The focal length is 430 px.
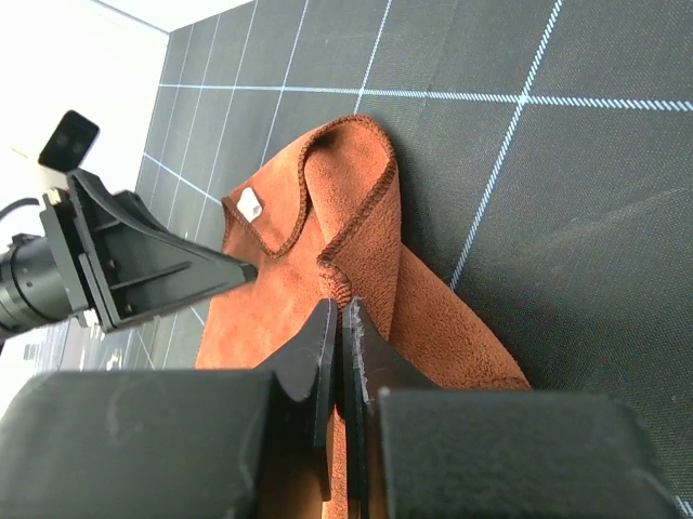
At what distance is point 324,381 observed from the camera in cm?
8.0

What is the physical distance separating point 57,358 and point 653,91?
2.884ft

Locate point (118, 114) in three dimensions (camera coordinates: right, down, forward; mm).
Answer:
(-385, -243, 704)

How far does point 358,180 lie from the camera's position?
21.8cm

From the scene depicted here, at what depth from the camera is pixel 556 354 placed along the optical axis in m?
0.145

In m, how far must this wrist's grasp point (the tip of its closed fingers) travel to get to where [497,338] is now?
0.063

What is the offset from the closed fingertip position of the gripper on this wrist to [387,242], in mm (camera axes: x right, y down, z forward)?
(20, -25, 35)

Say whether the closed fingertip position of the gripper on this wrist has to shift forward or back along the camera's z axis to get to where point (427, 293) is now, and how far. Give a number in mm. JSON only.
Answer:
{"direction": "forward", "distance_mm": 31}

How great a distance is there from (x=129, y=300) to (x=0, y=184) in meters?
0.574

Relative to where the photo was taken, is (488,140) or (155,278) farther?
(155,278)

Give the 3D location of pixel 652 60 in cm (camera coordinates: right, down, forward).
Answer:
(9.7, -6.4, 13.4)

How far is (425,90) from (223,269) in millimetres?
162

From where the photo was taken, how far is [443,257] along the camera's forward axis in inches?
7.40

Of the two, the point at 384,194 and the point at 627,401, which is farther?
the point at 384,194

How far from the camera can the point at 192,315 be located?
0.413 meters

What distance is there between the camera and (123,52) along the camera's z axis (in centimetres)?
68.0

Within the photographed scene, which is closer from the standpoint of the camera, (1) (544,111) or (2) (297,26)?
(1) (544,111)

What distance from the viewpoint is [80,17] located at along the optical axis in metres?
0.635

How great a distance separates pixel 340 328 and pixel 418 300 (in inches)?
2.81

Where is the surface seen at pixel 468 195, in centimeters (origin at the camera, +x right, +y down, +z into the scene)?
(5.2, -2.8, 18.2)

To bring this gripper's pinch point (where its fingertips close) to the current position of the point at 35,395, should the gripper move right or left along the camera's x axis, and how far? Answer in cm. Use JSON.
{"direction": "left", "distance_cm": 2.2}

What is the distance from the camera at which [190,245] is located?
27.1cm

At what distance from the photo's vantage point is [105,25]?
0.655m

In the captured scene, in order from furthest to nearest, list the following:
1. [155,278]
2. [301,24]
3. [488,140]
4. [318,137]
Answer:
[301,24] > [155,278] > [318,137] > [488,140]

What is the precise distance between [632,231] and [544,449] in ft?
0.420

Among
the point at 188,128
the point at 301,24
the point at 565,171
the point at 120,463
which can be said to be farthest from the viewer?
the point at 188,128

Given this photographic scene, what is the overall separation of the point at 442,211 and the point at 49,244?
0.230 meters
